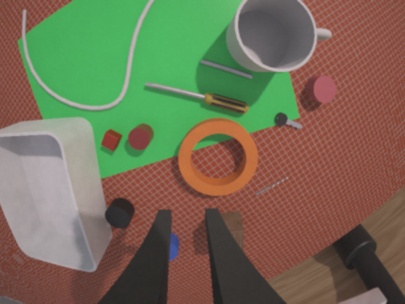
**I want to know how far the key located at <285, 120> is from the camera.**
30.5 cm

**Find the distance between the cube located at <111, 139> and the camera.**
29.5 cm

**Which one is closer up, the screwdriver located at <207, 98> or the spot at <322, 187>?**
The screwdriver located at <207, 98>

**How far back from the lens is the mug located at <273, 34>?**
26.5 cm

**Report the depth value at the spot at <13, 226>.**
28.9 cm

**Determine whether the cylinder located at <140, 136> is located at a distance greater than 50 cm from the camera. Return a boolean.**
False

